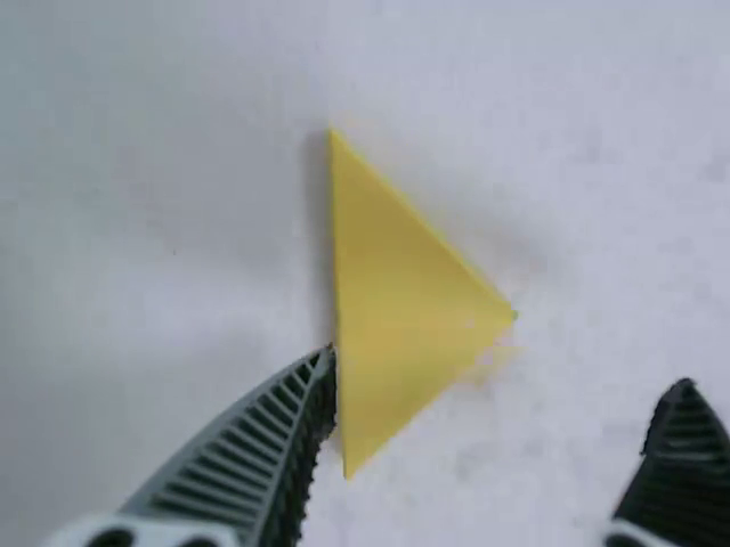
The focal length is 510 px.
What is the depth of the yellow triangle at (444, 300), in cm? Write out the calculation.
Actual size ≈ 4.7 cm
Edge pixels: (336, 304), (504, 299)
Size in the image = √((504 - 336)² + (304 - 299)²) = 168 px
Depth = focal length · actual size / size in the image = 510 · 4.7 / 168 = 14.3 cm
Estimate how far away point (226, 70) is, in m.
0.13
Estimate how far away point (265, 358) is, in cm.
15.0
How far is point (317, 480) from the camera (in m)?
0.16
